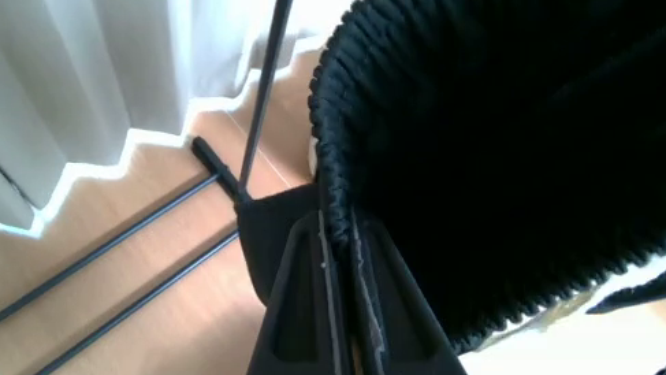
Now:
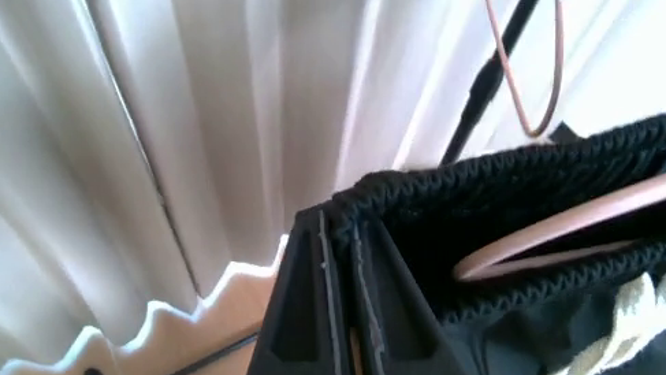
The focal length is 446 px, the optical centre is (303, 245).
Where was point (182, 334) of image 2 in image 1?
[23, 254]
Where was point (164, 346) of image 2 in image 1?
[3, 270]
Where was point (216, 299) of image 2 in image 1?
[59, 209]
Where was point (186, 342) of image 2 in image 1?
[30, 262]
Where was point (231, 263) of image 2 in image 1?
[68, 165]
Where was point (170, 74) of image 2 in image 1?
out of view
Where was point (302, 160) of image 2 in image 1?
[123, 28]
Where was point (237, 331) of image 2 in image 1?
[89, 243]
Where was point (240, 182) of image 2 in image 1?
[43, 60]
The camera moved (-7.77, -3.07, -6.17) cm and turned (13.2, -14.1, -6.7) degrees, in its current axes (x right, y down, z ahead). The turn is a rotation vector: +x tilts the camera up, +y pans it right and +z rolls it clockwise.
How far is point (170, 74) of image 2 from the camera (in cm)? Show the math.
Same point in image 1: out of view, so can't triangulate
Depth by eye ≈ 66.3 cm
